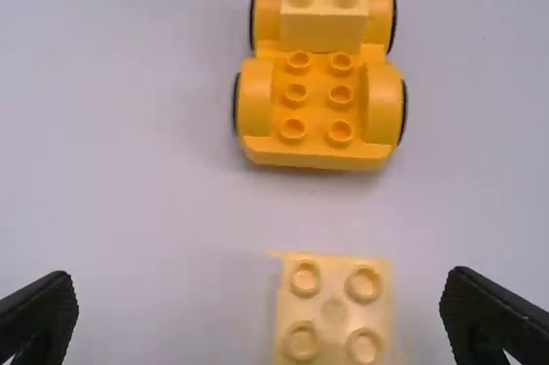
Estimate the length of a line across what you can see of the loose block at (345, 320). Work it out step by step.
Physical span ≈ 3.1 cm
Edges: (274, 316), (389, 324)
Span in the image = √((389 − 274)² + (324 − 316)²) = 115 px
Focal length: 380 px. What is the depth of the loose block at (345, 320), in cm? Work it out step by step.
Distance from the camera = focal length × physical span / span in the image = 380 × 3.1 / 115 = 10.2 cm
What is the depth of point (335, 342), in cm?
10.1
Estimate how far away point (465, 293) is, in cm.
8.4
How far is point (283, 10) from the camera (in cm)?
14.0
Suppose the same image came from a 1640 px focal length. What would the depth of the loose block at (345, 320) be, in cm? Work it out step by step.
Distance from the camera = focal length × physical span / span in the image = 1640 × 3.1 / 115 = 44.2 cm
